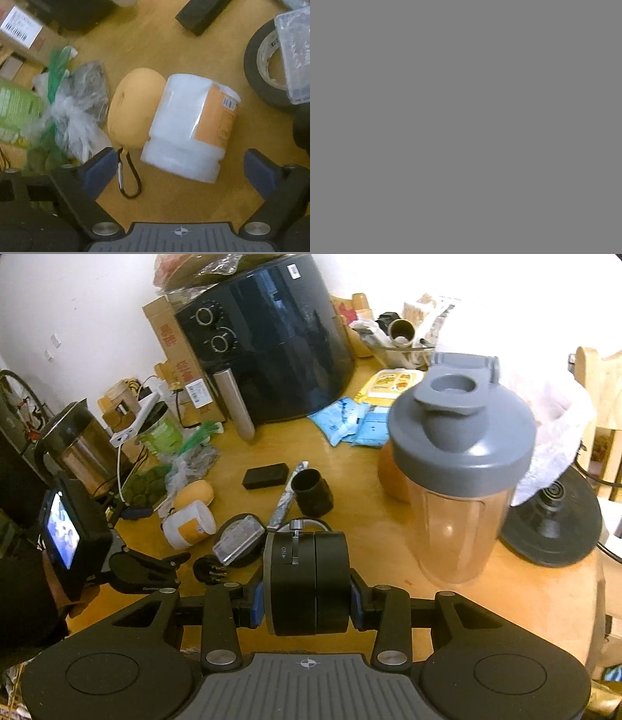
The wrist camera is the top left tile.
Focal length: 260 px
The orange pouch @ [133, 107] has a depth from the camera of 0.206 m.
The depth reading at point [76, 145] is 0.286 m.
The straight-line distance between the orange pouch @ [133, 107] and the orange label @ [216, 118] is 0.076 m.
